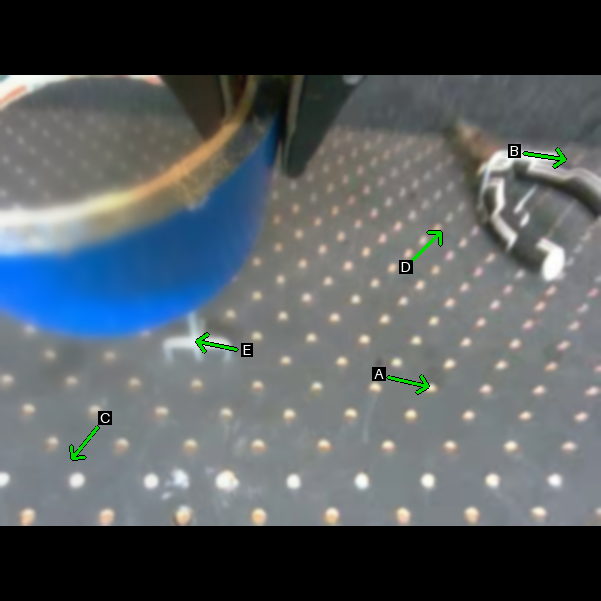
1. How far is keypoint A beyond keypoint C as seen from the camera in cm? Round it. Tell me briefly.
Something like 5 cm.
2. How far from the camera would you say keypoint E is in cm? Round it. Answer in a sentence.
It's 18 cm away.
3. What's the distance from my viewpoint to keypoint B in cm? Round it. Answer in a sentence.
I'd say 36 cm.
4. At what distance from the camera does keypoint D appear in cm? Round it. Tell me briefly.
Estimated at 27 cm.
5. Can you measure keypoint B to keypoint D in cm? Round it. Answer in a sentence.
It's about 18 cm.
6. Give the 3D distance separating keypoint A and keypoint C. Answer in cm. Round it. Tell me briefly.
~15 cm
